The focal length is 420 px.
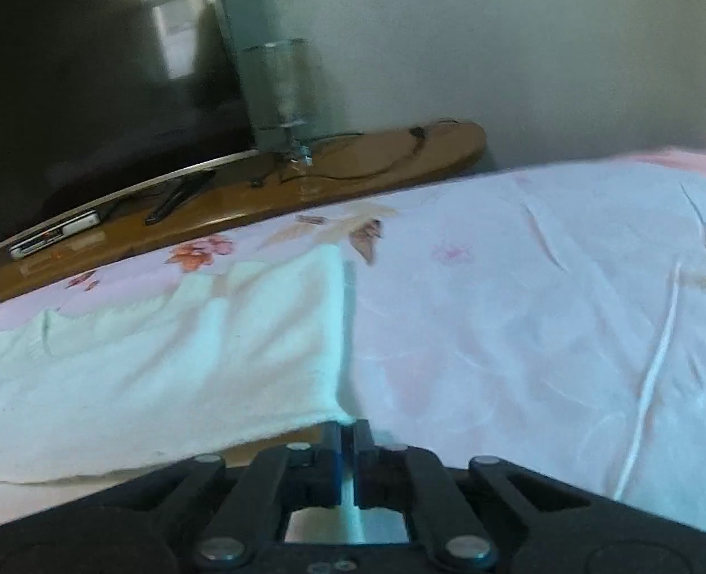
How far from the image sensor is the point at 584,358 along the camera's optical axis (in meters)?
0.178

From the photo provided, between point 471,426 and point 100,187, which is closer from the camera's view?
point 471,426

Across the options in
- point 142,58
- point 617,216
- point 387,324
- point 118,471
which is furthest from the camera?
point 142,58

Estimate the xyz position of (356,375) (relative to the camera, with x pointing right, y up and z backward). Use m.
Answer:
(0.002, -0.041, -0.194)

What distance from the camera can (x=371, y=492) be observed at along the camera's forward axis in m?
0.095

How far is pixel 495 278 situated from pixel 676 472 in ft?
0.506

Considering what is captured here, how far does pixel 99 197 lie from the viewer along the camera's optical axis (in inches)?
28.72

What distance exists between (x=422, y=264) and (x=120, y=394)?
201mm

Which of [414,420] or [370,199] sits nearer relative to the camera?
[414,420]

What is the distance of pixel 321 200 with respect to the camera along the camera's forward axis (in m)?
0.638

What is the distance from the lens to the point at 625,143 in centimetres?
101.1

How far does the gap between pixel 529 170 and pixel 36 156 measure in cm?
88.3

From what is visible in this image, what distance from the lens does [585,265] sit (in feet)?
0.799

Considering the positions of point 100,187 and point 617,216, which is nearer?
point 617,216

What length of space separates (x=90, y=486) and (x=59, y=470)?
0.028 m

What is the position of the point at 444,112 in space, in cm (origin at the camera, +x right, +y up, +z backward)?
(22.3, 43.4, -95.7)

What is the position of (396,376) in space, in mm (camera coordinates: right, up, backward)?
(20, -41, -189)

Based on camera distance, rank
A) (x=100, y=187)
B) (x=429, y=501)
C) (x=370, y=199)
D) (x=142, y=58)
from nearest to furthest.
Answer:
(x=429, y=501) < (x=370, y=199) < (x=142, y=58) < (x=100, y=187)

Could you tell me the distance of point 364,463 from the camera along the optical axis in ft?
0.324

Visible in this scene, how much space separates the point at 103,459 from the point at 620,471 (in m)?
0.229

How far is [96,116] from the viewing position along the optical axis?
2.131 feet

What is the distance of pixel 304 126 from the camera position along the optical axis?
34.81 inches

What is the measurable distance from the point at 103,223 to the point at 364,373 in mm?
813
